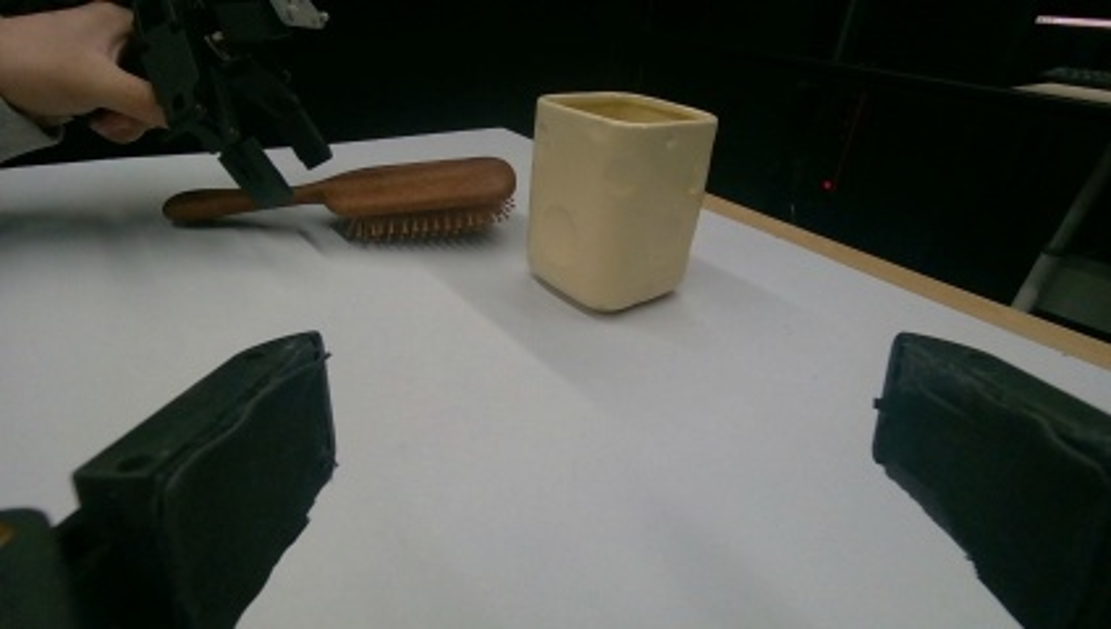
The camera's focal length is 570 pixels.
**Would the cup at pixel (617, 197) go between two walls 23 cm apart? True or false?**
True

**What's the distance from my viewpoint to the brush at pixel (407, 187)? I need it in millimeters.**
Close to 384 mm.

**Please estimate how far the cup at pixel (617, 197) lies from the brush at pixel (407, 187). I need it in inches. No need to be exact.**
Roughly 6 in in a straight line.

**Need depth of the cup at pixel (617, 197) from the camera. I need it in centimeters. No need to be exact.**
Maybe 29 cm.

